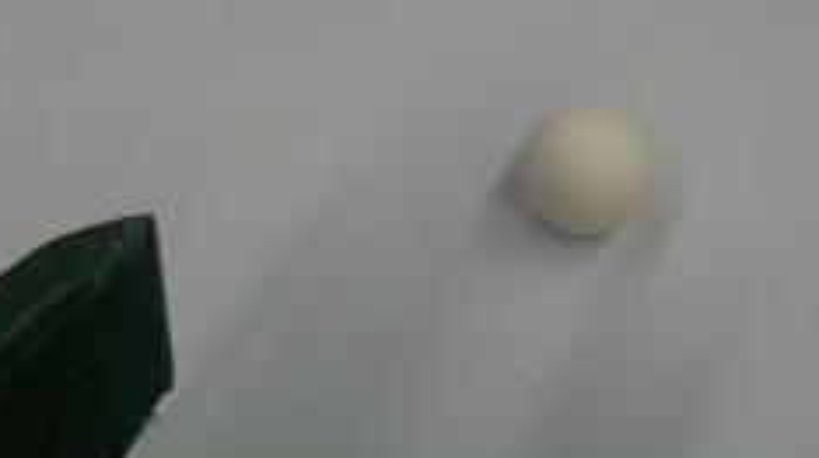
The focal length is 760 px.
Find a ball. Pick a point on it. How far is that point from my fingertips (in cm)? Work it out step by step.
Where the fingertips would meet: pixel (537, 243), depth ≈ 11.4 cm
Ball: pixel (582, 173), depth ≈ 21.6 cm
Ahead = object depth - fingertip depth = 21.6 - 11.4 = 10.2 cm
Right of the fingertips ≈ 2.2 cm
Down from the fingertips ≈ -1.3 cm
Distance = sqrt(ahead^2 + right^2 + down^2) = sqrt(10.2^2 + 2.2^2 + (-1.3)^2) = 10.5 cm
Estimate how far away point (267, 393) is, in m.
0.226
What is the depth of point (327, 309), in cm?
23.9
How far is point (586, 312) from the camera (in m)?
0.230
